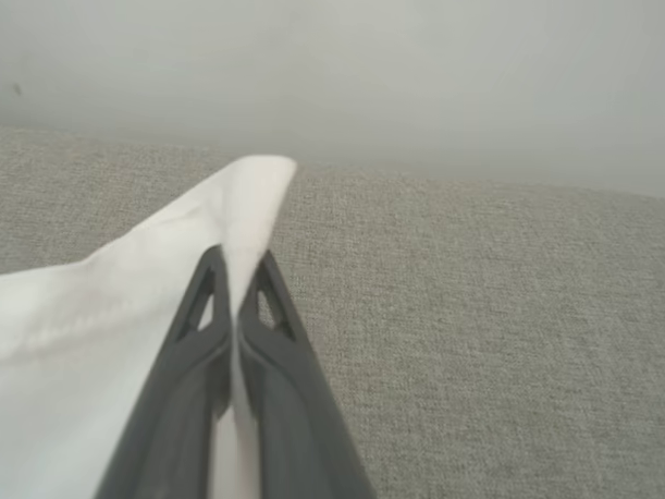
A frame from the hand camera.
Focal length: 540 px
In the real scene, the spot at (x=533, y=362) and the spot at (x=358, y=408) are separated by 0.061 meters, point to point.
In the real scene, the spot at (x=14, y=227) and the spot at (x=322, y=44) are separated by 0.243 meters, point to point.
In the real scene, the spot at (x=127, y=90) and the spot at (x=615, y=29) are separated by 0.327 meters, point to point.
